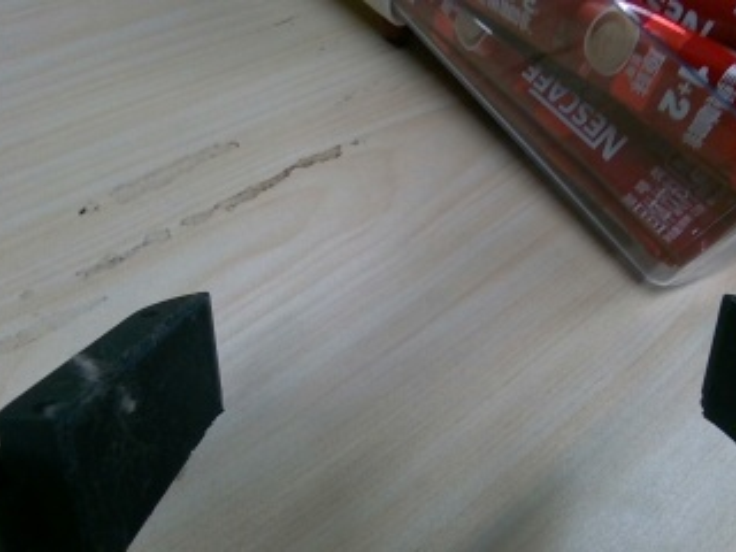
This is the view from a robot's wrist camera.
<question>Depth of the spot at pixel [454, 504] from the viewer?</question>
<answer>0.121 metres</answer>
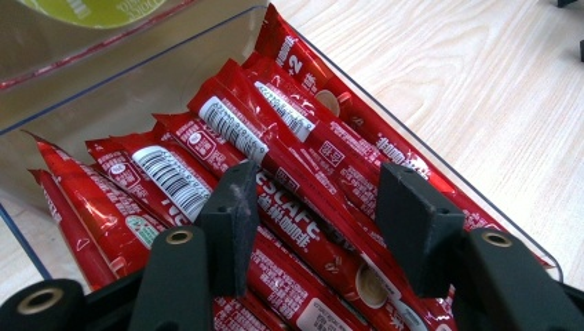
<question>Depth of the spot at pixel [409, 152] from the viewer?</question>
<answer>0.116 metres</answer>
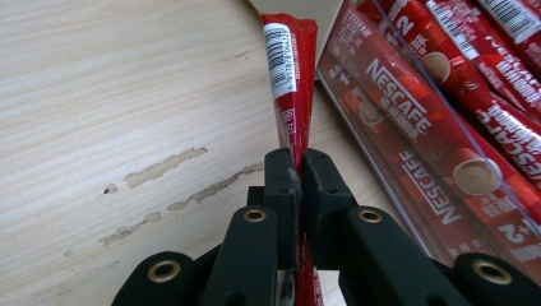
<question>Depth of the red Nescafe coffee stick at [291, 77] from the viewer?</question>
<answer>0.096 metres</answer>
